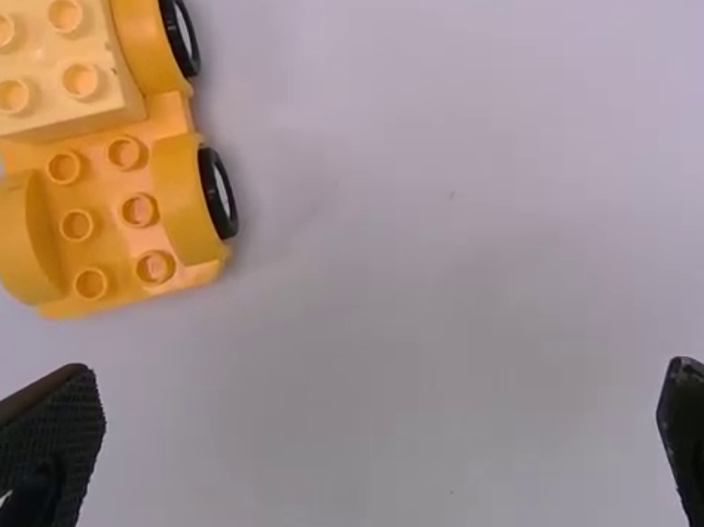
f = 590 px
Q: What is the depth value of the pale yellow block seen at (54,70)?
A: 5.5 inches
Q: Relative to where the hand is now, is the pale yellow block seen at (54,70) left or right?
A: left
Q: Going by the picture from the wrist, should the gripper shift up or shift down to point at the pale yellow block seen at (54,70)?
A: up
